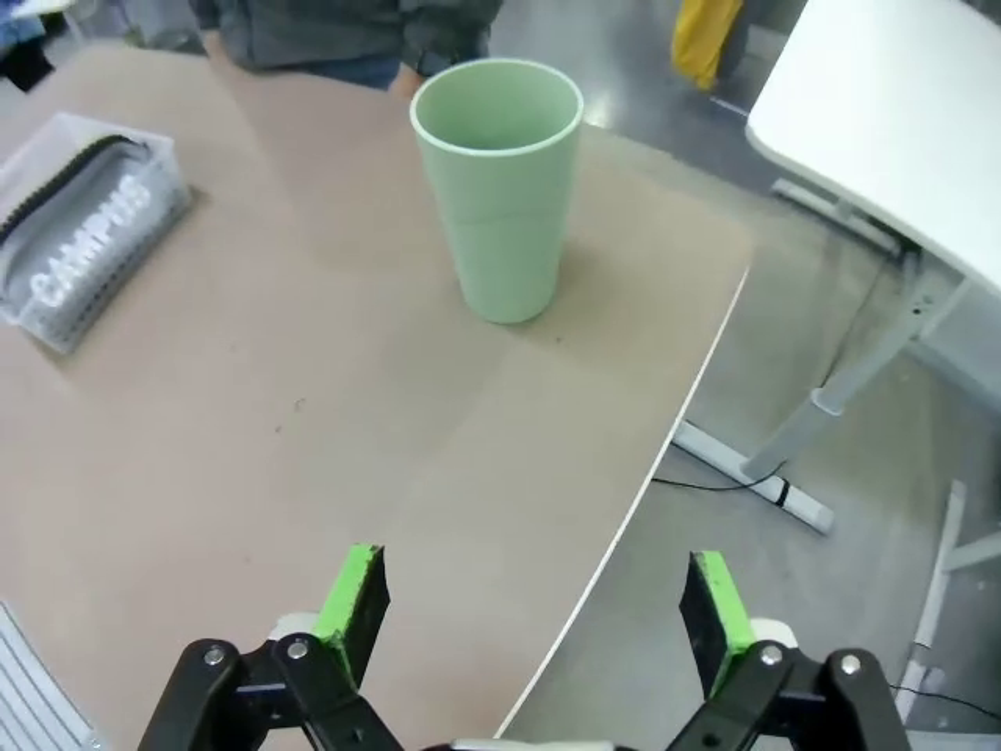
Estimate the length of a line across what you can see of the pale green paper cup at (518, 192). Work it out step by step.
Physical size ≈ 7.5 cm
Edges: (427, 179), (568, 200)
Size in pixels = √((568 − 427)² + (200 − 179)²) = 143 px
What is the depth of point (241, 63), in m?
0.568
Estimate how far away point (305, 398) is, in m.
0.369
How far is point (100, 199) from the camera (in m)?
0.405
